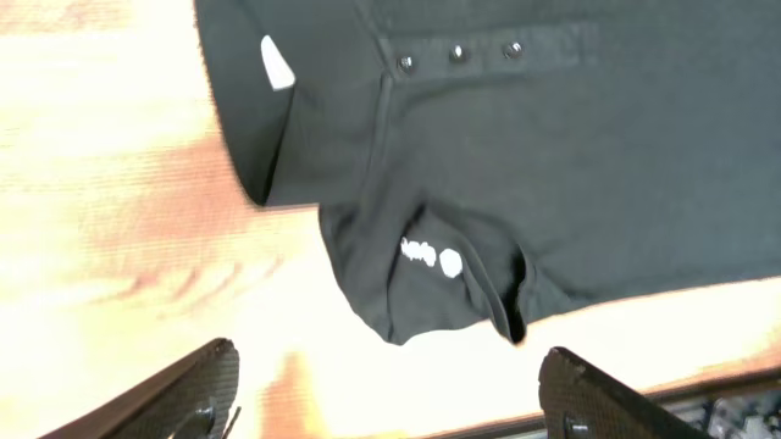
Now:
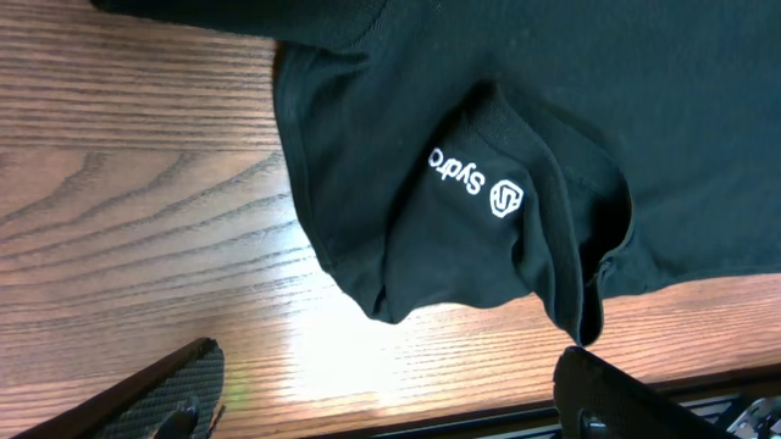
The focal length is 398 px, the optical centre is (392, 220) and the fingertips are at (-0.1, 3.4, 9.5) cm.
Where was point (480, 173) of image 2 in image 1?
[431, 247]
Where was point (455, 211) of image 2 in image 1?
[423, 272]
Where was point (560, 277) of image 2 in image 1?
[495, 301]
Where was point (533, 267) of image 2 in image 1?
[478, 301]
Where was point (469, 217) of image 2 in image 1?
[431, 275]
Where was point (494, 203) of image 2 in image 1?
[444, 264]
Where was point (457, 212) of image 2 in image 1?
[424, 273]
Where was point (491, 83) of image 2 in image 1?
[424, 204]
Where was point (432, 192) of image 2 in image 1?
[407, 263]
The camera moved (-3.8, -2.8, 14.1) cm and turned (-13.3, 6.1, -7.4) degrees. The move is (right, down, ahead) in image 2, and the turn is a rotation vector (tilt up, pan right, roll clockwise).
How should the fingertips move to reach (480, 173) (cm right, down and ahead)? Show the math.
In image 1: (431, 247)
Lens distortion: small
With the camera's turn undone = (431, 247) rotated by (13.3, -6.1, 7.4) degrees = (391, 156)
Shift in x = 391 - 480 = -89 px
Pixels from centre = 391 - 392 = -1 px
Depth = (focal length * move right - pixels from centre * move ahead) / shift = (398 * (-3.8) - (-1) * 14.1) / (-89) = (-1512.4 - (-14.1)) / (-89) = -1498.3 / (-89) = 16.8 cm
Right of the camera = (x - centre x) * depth / focal length = (480 - 392) * 16.8 / 398 = 3.7 cm
Down from the camera = (y - centre y) * depth / focal length = (173 - 220) * 16.8 / 398 = -2.0 cm
Offset = (right, down, depth) - fingertips = (3.7, -2.0, 16.8) - (-0.1, 3.4, 9.5) = (3.8, -5.4, 7.3) cm
Between the fingers? no
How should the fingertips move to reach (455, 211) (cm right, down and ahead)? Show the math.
In image 1: (423, 272)
Lens distortion: small
With the camera's turn undone = (423, 272) rotated by (13.3, -6.1, 7.4) degrees = (380, 180)
Shift in x = 380 - 455 = -75 px
Pixels from centre = 380 - 392 = -12 px
Depth = (focal length * move right - pixels from centre * move ahead) / shift = (398 * (-3.8) - (-12) * 14.1) / (-75) = (-1512.4 - (-169.2)) / (-75) = -1343.2 / (-75) = 17.9 cm
Right of the camera = (x - centre x) * depth / focal length = (455 - 392) * 17.9 / 398 = 2.8 cm
Down from the camera = (y - centre y) * depth / focal length = (211 - 220) * 17.9 / 398 = -0.4 cm
Offset = (right, down, depth) - fingertips = (2.8, -0.4, 17.9) - (-0.1, 3.4, 9.5) = (2.9, -3.8, 8.4) cm
Between the fingers? no
